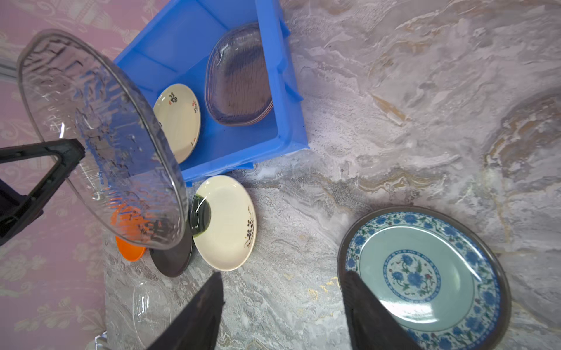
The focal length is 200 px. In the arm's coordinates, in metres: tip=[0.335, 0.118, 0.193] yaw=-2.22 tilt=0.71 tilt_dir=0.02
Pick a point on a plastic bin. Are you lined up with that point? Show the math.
Plastic bin: pixel (164, 59)
Spot straight below the gripper: (348, 222)
Gap right in the image ≈ -0.312 m
Gap up in the image ≈ 0.264 m
Image right, in the arm's axes = (cos(yaw), sin(yaw)) = (cos(-2.22), sin(-2.22)) = (-0.605, -0.797)
Image up, in the arm's axes = (-sin(yaw), cos(yaw)) = (0.797, -0.605)
Move = gap right * image right + gap up * image up = -0.312 * (-0.605, -0.797) + 0.264 * (0.797, -0.605) = (0.399, 0.089) m
Goal = tip + move = (0.335, 0.118) + (0.399, 0.089) = (0.734, 0.207) m
Distance to move = sqrt(0.399^2 + 0.089^2) = 0.409 m
Lined up (within 0.02 m)? 0.409 >= 0.02, so no
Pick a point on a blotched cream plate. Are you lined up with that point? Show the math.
Blotched cream plate: pixel (176, 107)
Spot straight below the gripper: (348, 222)
Gap right in the image ≈ -0.335 m
Gap up in the image ≈ 0.196 m
Image right, in the arm's axes = (cos(yaw), sin(yaw)) = (cos(-2.22), sin(-2.22)) = (-0.605, -0.797)
Image up, in the arm's axes = (-sin(yaw), cos(yaw)) = (0.797, -0.605)
Move = gap right * image right + gap up * image up = -0.335 * (-0.605, -0.797) + 0.196 * (0.797, -0.605) = (0.359, 0.148) m
Goal = tip + move = (0.335, 0.118) + (0.359, 0.148) = (0.694, 0.266) m
Distance to move = sqrt(0.359^2 + 0.148^2) = 0.388 m
Lined up (within 0.02 m)? 0.388 >= 0.02, so no
